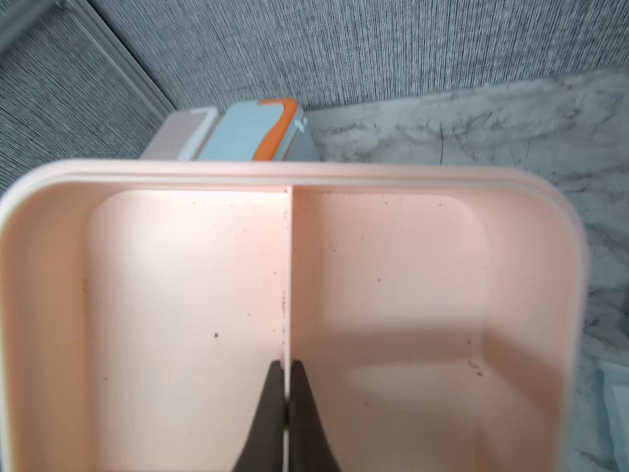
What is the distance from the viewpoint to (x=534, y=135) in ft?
1.457

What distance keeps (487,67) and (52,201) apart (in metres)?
0.598

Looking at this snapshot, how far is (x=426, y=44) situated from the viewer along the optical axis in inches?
18.43

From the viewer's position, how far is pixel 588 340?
1.029 feet

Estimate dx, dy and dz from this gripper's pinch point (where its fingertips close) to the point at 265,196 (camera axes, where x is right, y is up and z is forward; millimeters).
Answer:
(-9, 62, 3)

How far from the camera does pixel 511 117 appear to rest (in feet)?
1.549

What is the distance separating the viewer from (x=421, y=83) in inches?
20.53

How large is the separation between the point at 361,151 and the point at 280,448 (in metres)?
0.529

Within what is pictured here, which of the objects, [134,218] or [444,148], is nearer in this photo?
[134,218]

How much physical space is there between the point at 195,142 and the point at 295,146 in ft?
0.620

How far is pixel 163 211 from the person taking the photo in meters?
0.092

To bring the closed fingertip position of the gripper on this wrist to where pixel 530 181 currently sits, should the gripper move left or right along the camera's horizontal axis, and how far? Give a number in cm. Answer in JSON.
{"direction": "right", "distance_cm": 7.6}

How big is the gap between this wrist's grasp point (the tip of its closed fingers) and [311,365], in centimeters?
2.3

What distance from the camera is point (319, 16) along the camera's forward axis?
1.567 feet

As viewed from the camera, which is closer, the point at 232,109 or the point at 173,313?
the point at 173,313

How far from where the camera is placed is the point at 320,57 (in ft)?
1.758

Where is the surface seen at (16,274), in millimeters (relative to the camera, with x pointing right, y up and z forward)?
(-89, -11, 70)

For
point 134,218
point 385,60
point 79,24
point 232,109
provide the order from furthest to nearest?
1. point 79,24
2. point 385,60
3. point 232,109
4. point 134,218

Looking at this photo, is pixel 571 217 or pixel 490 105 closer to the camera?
pixel 571 217

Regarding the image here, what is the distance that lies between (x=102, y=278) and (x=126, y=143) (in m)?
0.804

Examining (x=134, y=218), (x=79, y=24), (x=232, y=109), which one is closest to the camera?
(x=134, y=218)

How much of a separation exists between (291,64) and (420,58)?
25.8 centimetres

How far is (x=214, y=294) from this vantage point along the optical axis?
10.0 cm

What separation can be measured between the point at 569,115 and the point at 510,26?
0.154m

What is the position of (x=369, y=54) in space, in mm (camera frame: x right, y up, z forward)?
(102, 320, 506)

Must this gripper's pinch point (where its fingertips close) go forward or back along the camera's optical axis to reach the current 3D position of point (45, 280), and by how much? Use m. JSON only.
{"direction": "back", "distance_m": 0.019}

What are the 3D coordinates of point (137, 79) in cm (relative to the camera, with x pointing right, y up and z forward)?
(-49.6, 40.8, 67.9)
